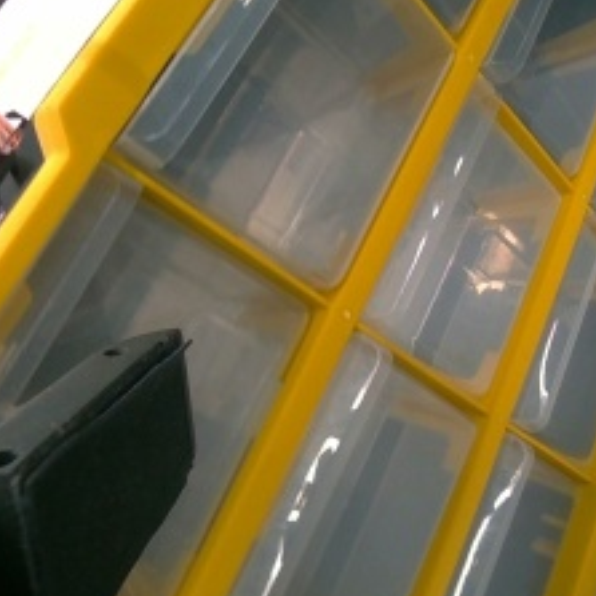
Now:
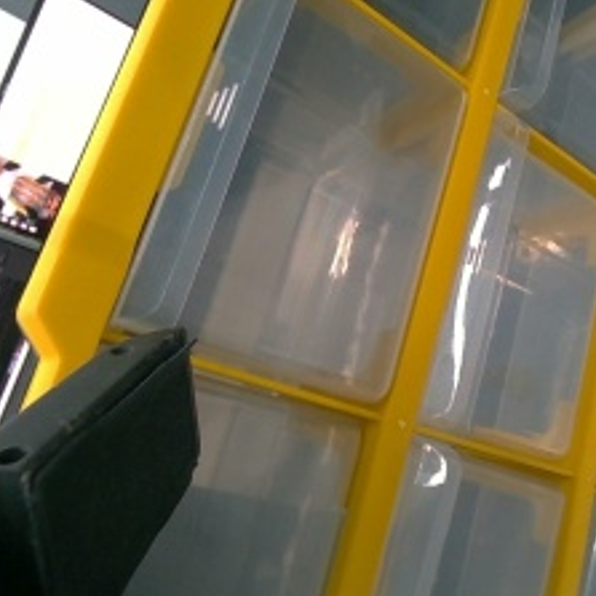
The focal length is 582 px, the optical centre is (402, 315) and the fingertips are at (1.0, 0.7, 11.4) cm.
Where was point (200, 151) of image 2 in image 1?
[223, 22]
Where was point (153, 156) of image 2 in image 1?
[182, 14]
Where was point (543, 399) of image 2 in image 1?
[474, 340]
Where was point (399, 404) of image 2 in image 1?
[348, 297]
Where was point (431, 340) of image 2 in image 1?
[386, 251]
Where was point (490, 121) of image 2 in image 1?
[469, 85]
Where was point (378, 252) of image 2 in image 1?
[353, 179]
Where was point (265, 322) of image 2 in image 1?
[248, 210]
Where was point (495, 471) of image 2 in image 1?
[420, 389]
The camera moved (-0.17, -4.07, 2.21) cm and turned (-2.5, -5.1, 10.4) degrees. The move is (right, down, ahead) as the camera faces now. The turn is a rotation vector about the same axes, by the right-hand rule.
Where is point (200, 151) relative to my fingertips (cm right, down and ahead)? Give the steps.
Match in image 1: (223, 22)
Lens distortion: small
With the camera's turn undone = (223, 22) rotated by (2.5, 5.1, -10.4) degrees = (223, 31)
Parallax in y = 31 - 151 = -120 px
Pixels from centre = 31 - 315 = -284 px
Depth = (focal length · move down - pixels from centre · move ahead) / parallax = (582 · (-4.07) - (-284) · 2.21) / (-120) = (-2368.74 - (-627.64)) / (-120) = -1741.1 / (-120) = 14.5 cm
Right of the camera = (x - centre x) · depth / focal length = (200 - 402) · 14.5 / 582 = -5.0 cm
Down from the camera = (y - centre y) · depth / focal length = (151 - 315) · 14.5 / 582 = -4.1 cm
From the fingertips = (right, down, depth) - fingertips = (-5.0, -4.1, 14.5) - (1.0, 0.7, 11.4) = (-6.0, -4.8, 3.1) cm
Between the fingers? no
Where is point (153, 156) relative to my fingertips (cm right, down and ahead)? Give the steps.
Match in image 1: (182, 14)
Lens distortion: small
With the camera's turn undone = (182, 14) rotated by (2.5, 5.1, -10.4) degrees = (183, 32)
Parallax in y = 32 - 156 = -124 px
Pixels from centre = 32 - 315 = -283 px
Depth = (focal length · move down - pixels from centre · move ahead) / parallax = (582 · (-4.07) - (-283) · 2.21) / (-124) = (-2368.74 - (-625.43)) / (-124) = -1743.31 / (-124) = 14.1 cm
Right of the camera = (x - centre x) · depth / focal length = (153 - 402) · 14.1 / 582 = -6.0 cm
Down from the camera = (y - centre y) · depth / focal length = (156 - 315) · 14.1 / 582 = -3.9 cm
From the fingertips = (right, down, depth) - fingertips = (-6.0, -3.9, 14.1) - (1.0, 0.7, 11.4) = (-7.0, -4.6, 2.7) cm
Between the fingers? no
